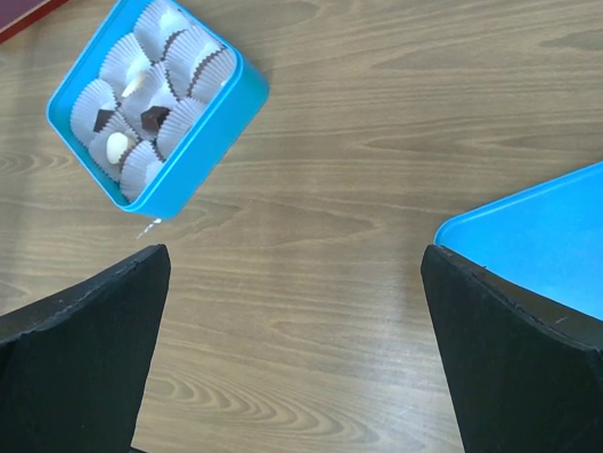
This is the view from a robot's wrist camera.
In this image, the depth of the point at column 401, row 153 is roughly 39 cm.
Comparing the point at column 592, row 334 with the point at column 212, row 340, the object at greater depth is the point at column 212, row 340.
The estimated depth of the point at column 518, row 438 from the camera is 9 cm.
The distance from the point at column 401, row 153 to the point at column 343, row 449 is 25 cm.
